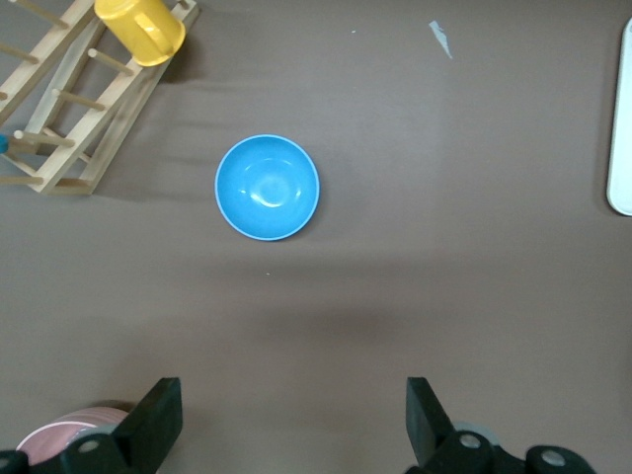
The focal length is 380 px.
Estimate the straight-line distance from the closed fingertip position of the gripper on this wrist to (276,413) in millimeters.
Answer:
471

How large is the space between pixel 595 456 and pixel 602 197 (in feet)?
1.269

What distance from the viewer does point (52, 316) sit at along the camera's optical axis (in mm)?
584

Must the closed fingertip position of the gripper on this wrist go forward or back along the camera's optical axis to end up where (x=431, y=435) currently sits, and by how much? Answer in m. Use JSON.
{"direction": "back", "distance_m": 0.050}

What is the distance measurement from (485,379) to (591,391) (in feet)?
0.505

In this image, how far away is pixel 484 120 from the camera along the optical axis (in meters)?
0.514

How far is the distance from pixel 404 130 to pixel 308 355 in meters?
0.350

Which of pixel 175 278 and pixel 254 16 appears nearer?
pixel 254 16

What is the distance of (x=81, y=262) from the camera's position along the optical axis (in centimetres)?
57.0

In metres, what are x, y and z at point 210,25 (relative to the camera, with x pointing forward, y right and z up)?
(0.515, -0.147, 0.293)

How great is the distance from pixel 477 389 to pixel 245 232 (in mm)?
409

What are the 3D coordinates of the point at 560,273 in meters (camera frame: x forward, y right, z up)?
(0.535, 0.340, -0.045)

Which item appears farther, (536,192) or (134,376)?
(134,376)

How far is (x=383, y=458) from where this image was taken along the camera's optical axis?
0.587 m

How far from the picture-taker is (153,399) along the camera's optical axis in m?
0.130

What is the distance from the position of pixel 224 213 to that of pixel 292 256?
0.382 ft

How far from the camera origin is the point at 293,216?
0.522 m

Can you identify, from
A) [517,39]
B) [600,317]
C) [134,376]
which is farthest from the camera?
[134,376]

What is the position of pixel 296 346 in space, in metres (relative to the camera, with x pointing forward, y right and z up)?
(0.570, -0.034, -0.156)

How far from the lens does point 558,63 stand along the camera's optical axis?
1.640ft

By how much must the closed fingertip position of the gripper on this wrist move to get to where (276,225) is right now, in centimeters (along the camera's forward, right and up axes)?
(35.9, -4.7, 8.4)

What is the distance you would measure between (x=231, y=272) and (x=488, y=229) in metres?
0.370

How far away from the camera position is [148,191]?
550mm

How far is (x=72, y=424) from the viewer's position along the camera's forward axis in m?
0.516

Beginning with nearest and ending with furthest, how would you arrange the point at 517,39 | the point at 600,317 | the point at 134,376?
1. the point at 517,39
2. the point at 600,317
3. the point at 134,376

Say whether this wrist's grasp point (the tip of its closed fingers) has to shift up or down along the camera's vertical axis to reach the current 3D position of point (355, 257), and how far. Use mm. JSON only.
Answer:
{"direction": "up", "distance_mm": 39}
